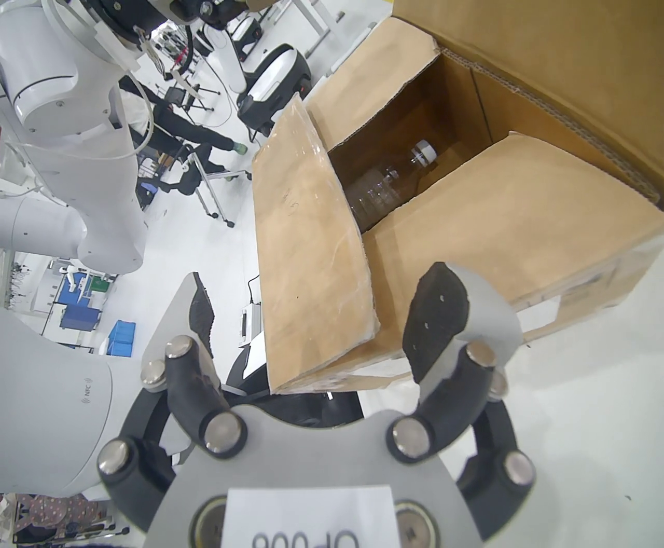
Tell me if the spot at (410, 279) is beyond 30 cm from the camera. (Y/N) N
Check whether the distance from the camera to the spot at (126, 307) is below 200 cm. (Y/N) N
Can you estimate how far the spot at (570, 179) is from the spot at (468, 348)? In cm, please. 10.9 cm
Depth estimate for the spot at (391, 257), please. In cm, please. 16.9 cm
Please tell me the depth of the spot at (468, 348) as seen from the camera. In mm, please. 70 mm
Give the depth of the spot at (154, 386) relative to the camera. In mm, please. 72 mm
